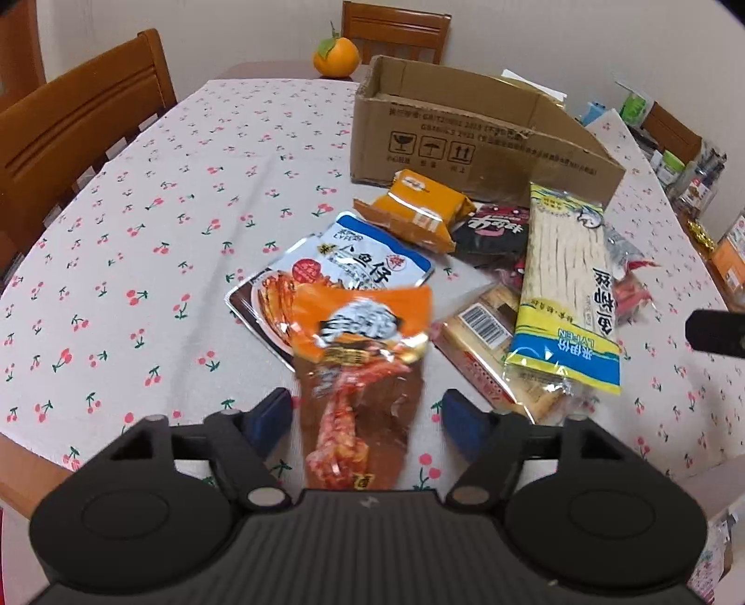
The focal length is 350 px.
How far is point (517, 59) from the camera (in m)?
1.001
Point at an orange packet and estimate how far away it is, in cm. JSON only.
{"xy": [420, 211], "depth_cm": 22.1}
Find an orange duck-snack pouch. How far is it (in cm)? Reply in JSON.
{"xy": [358, 345], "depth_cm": 15.8}
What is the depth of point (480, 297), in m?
0.193
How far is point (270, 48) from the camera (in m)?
1.017
